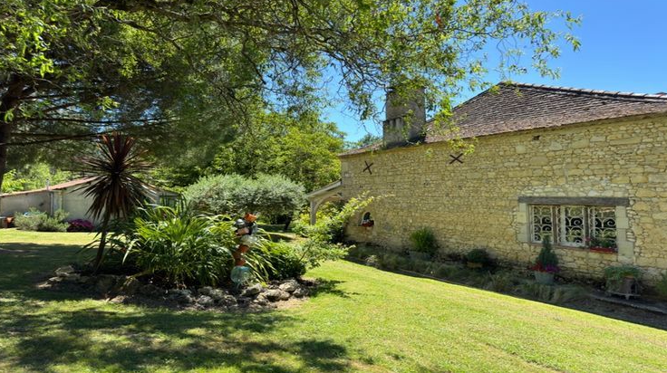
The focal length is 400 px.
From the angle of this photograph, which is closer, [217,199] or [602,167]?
[602,167]

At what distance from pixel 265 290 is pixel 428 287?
4228 millimetres

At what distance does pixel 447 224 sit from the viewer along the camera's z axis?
531 inches

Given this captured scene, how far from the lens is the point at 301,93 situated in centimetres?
757

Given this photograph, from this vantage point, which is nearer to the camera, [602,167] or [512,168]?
[602,167]

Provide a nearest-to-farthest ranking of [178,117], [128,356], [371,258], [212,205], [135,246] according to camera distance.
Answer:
[128,356]
[135,246]
[178,117]
[371,258]
[212,205]

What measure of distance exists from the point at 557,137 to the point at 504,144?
61.3 inches

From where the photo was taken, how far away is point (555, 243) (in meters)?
10.8

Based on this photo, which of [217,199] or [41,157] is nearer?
[41,157]

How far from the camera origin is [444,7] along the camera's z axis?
529 cm

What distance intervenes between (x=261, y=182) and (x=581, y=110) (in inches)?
568

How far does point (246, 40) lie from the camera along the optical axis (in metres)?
6.31

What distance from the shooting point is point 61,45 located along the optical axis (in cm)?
546

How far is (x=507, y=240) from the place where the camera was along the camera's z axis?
460 inches

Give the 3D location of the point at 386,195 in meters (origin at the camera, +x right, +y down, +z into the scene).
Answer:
(2.13, 0.35, 16.07)

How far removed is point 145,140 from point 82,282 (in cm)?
394

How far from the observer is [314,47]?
6546 millimetres

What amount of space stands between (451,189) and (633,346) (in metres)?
8.31

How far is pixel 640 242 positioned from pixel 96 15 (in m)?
11.2

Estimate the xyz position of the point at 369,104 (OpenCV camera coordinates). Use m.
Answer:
(0.58, -1.33, 6.51)

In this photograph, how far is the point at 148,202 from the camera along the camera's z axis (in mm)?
7612

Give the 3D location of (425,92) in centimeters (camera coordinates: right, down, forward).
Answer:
(138, -140, 598)

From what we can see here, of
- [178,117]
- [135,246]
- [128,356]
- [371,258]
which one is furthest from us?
[371,258]
